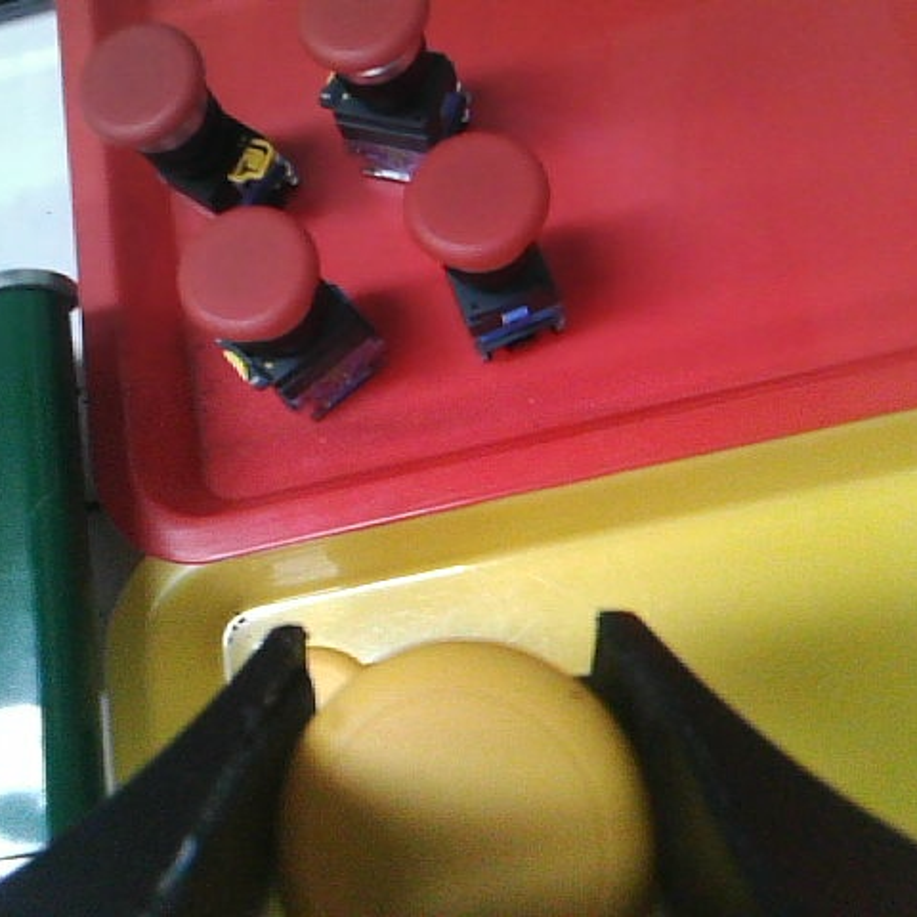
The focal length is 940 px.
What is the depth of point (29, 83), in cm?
37.3
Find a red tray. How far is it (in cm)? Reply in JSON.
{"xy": [805, 228], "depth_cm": 30.6}
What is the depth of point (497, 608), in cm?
29.1
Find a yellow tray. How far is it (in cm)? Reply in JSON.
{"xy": [856, 577], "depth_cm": 27.8}
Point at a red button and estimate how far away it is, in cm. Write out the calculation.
Location: (249, 272)
Endpoints: (178, 274), (318, 274)
Size in pixels = 318 - 178 = 140 px
Actual size ≈ 3.8 cm
Distance = focal length · actual size / size in pixels = 940 · 3.8 / 140 = 25.5 cm
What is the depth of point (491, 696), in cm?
9.1
